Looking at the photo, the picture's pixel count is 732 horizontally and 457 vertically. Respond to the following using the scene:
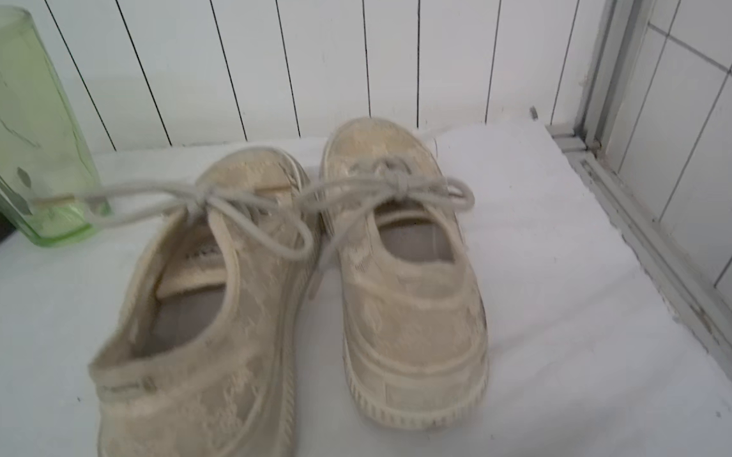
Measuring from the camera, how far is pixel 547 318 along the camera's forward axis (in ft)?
0.84

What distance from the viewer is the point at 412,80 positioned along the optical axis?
0.45 meters

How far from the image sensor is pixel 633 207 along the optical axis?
0.37 metres

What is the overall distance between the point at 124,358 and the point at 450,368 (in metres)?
0.13

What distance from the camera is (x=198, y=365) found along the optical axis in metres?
0.16

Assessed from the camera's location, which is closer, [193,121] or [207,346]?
[207,346]

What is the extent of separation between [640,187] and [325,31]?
0.34 meters

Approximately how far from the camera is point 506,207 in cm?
34.6

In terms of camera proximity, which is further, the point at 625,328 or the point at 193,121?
the point at 193,121

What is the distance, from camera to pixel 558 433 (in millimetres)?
202

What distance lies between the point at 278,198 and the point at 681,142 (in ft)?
1.12

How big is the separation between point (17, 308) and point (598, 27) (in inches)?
20.97

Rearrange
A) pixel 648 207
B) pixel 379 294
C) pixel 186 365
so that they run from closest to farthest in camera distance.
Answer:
pixel 186 365
pixel 379 294
pixel 648 207

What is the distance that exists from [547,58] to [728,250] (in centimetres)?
24.2

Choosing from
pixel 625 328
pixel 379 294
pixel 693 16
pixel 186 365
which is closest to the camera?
pixel 186 365

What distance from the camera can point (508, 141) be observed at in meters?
0.43

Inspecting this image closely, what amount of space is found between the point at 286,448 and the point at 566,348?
0.533 feet

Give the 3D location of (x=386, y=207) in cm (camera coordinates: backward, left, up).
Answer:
(-24.1, -1.3, 1.0)

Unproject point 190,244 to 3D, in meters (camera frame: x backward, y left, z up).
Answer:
(-0.224, 0.086, -0.009)

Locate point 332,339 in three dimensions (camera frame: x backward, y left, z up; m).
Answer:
(-0.258, 0.019, -0.063)

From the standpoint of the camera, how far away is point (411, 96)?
456mm

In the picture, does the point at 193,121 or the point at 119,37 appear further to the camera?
the point at 193,121

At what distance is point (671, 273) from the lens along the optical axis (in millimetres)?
308
